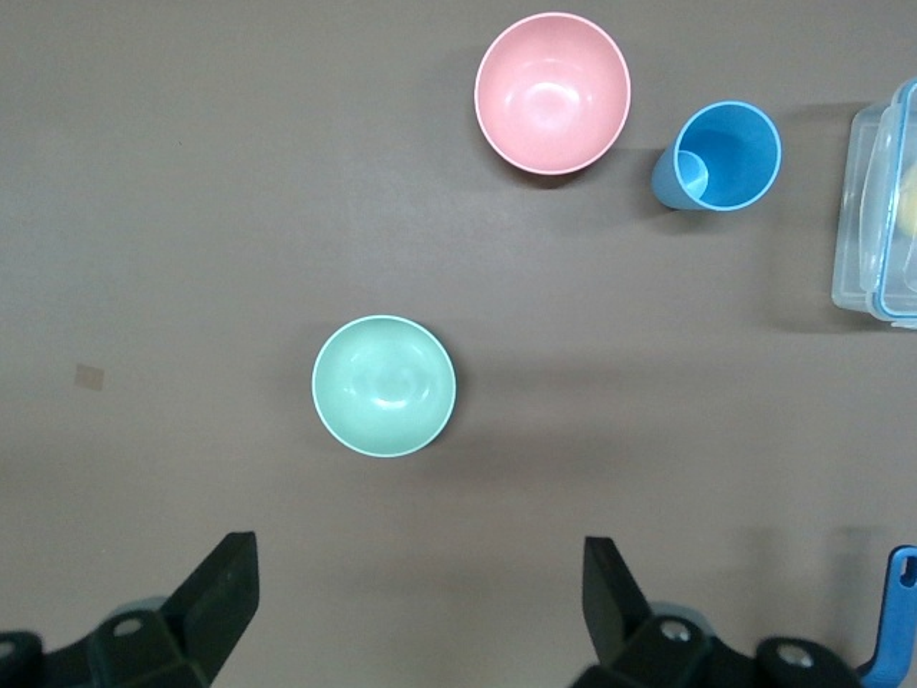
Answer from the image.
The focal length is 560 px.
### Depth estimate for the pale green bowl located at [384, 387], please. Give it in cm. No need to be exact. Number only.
57

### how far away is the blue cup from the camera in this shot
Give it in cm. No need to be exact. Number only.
49

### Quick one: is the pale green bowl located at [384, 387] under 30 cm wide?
Yes

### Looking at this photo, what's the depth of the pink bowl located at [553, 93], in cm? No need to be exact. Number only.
51

